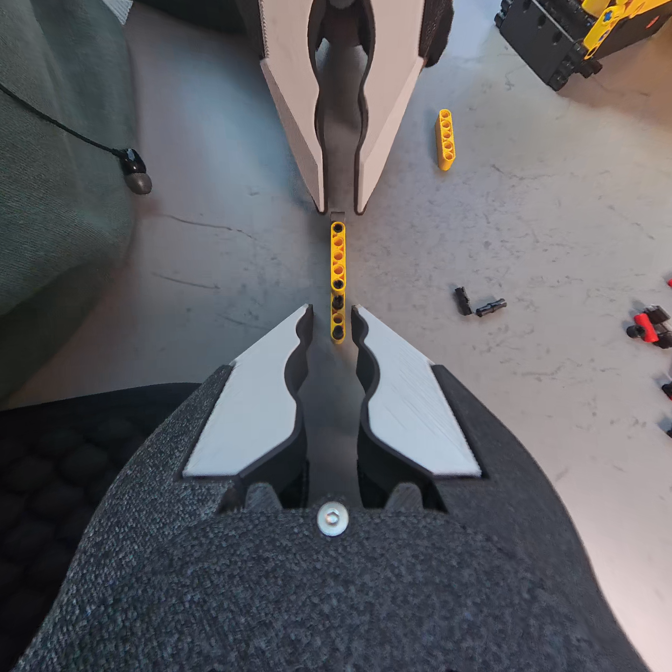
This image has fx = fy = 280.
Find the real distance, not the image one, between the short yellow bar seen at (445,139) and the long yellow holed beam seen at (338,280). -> Looks like 12 cm.
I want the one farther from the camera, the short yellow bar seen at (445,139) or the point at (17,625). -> The farther one is the short yellow bar seen at (445,139).
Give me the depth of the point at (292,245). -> 17 cm, roughly.
